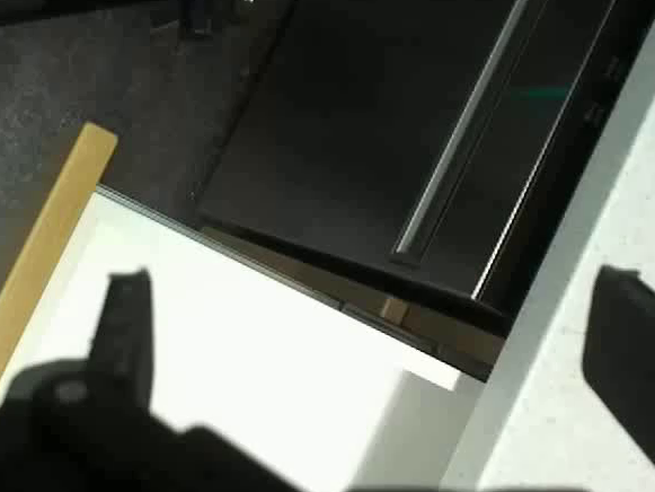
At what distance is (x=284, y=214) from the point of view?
86.0 centimetres

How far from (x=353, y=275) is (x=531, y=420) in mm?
275

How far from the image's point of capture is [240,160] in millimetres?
1068

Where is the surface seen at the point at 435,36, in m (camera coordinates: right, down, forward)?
(0.091, -0.179, 0.720)

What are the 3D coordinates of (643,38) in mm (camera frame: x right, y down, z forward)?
(199, -133, 558)

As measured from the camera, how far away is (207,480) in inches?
3.57

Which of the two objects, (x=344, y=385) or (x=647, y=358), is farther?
(x=344, y=385)

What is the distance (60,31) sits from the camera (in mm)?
1163

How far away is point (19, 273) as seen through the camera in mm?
388

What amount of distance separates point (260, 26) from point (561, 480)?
0.96 meters

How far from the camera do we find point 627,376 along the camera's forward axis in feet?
0.51

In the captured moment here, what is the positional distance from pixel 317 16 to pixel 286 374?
62.8cm

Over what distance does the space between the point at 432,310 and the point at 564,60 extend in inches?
7.85

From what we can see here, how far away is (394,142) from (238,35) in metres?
0.64

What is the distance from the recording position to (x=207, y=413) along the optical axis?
19.99 inches

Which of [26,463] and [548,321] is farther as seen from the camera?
[548,321]

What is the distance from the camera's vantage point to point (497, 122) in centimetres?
59.3

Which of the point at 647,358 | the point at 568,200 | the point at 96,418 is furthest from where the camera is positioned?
the point at 568,200

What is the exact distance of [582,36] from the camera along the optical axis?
55.7cm

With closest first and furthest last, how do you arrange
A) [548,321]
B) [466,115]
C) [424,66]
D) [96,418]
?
[96,418]
[548,321]
[466,115]
[424,66]

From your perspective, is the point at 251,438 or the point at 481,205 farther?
the point at 481,205

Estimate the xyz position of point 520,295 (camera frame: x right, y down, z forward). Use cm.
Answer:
(12.0, 3.0, 55.1)

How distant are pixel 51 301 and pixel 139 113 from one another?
81.5 cm
